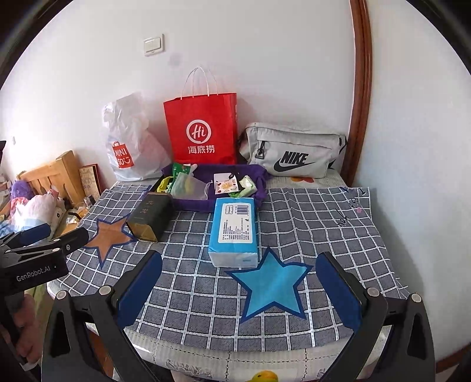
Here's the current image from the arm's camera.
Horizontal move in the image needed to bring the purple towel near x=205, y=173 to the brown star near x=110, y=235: left.
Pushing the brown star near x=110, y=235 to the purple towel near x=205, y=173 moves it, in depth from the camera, farther
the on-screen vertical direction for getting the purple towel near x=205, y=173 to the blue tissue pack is down
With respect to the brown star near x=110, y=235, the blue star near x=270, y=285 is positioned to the right in the frame.
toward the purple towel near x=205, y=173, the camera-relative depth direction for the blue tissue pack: farther
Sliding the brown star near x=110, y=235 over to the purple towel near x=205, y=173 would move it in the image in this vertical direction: up.
